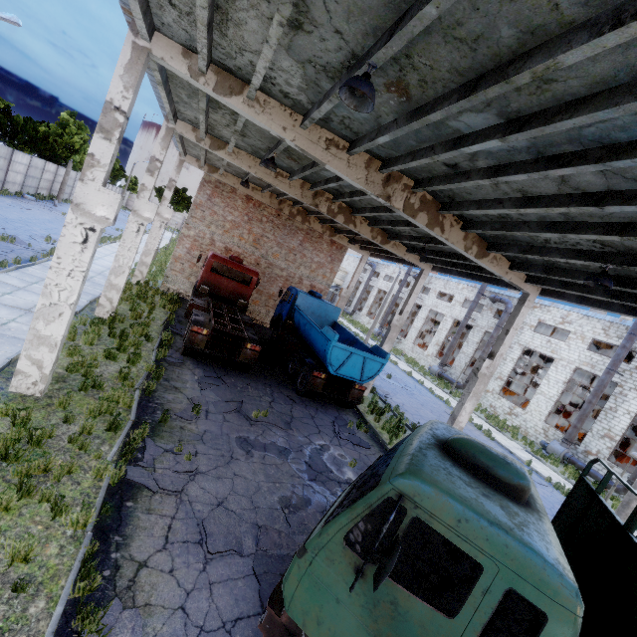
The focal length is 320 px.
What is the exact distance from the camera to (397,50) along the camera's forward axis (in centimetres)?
388

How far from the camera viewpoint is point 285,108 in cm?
715

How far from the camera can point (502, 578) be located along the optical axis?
2826 millimetres

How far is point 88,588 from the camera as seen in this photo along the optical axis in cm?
422

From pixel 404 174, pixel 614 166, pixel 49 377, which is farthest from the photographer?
pixel 404 174

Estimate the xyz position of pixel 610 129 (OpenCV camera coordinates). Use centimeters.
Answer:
(390, -252, 425)

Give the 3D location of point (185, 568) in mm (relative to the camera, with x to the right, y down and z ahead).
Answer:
(-2125, 4003, 5094)

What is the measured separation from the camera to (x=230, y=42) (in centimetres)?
557

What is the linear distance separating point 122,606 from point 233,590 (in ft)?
5.18

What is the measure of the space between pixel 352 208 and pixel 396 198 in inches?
246

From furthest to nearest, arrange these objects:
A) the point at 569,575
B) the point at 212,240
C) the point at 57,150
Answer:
the point at 57,150 → the point at 212,240 → the point at 569,575

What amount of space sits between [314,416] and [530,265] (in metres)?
9.10

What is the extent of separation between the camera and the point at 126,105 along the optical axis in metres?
6.23

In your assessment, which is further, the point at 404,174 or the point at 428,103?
the point at 404,174

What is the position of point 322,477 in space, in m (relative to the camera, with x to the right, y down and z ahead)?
(0.13, 4.48, 8.98)

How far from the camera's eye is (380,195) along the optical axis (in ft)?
27.8

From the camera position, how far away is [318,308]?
18.1 metres

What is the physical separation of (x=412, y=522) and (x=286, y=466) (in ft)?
14.2

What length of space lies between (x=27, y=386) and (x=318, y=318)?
12974 millimetres

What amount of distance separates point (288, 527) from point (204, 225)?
17741 millimetres

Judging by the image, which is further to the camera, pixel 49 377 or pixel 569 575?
pixel 49 377

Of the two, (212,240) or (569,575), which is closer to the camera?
(569,575)

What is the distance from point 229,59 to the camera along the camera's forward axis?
20.1ft
